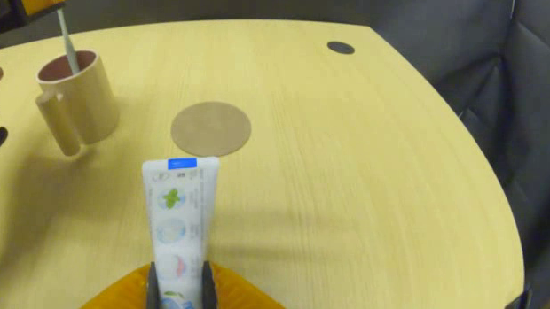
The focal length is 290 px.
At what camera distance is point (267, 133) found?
12.59 inches

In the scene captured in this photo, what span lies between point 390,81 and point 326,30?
0.672 ft

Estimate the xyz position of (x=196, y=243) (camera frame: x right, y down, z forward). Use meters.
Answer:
(-0.037, 0.051, 0.133)

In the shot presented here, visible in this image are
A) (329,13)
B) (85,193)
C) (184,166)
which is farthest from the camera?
(329,13)

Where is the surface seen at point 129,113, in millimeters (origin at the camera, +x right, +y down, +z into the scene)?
(-177, -57, 314)

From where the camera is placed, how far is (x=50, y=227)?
198mm

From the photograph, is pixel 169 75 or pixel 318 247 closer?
pixel 318 247

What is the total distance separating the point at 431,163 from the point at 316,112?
0.557 feet

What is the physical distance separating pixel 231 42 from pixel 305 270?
1.367 feet

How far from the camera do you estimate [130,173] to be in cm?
25.8

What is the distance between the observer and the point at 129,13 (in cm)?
46.9

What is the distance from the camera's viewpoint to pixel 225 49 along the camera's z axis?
1.450 feet

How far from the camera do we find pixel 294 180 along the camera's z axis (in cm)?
28.2

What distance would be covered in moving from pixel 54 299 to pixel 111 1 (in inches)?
23.59

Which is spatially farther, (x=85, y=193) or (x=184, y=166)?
(x=85, y=193)

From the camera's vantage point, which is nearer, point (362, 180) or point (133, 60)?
point (362, 180)

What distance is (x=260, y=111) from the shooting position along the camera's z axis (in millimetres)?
343

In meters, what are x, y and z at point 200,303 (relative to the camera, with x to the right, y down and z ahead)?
(-0.031, 0.085, 0.121)

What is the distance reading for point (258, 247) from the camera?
23.0 centimetres

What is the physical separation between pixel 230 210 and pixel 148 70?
28.3 cm

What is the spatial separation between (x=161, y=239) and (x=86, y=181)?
173mm

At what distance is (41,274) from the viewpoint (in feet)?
0.546

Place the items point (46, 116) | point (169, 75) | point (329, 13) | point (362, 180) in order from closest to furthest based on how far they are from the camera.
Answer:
1. point (46, 116)
2. point (362, 180)
3. point (169, 75)
4. point (329, 13)
